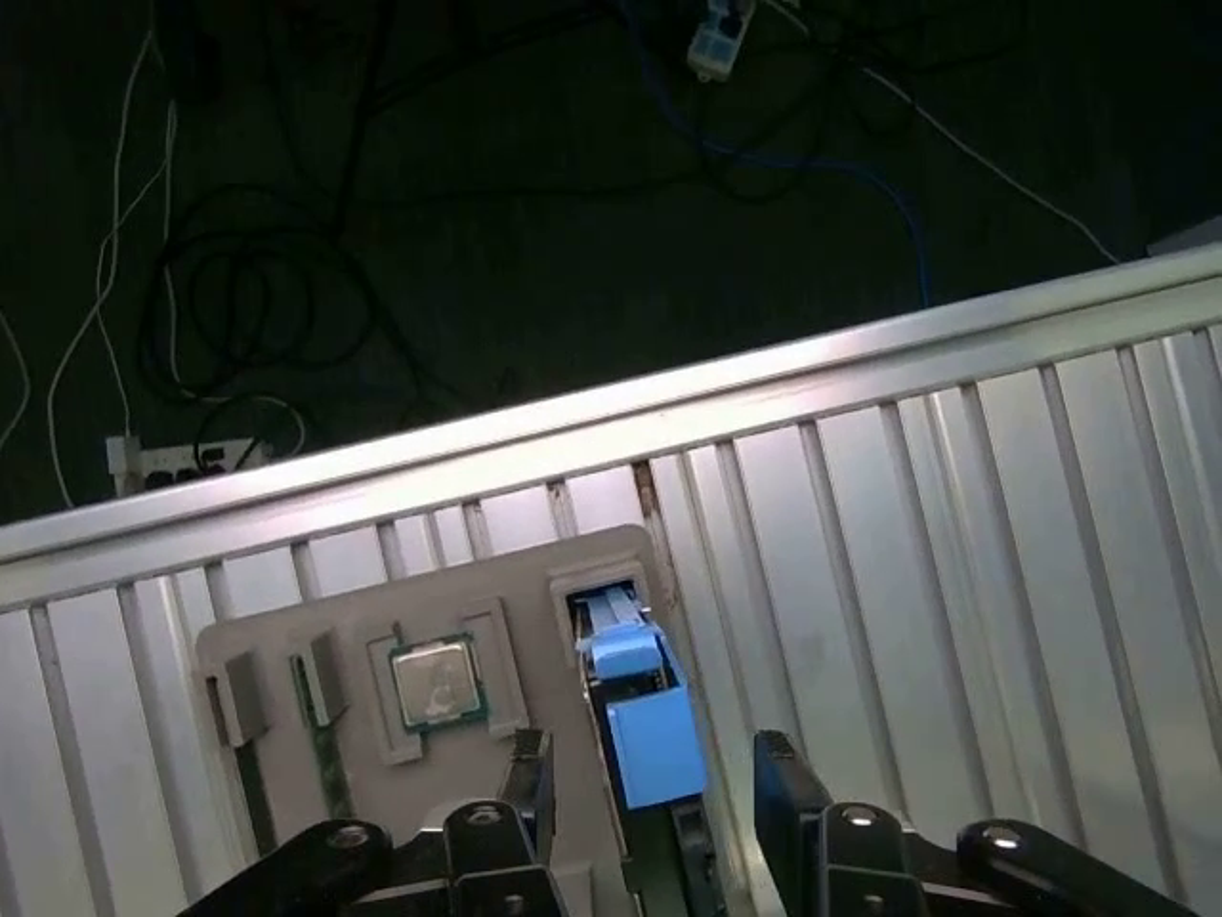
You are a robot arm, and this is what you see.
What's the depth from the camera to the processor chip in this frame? About 32.1 cm.
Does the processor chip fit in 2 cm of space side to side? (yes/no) No.
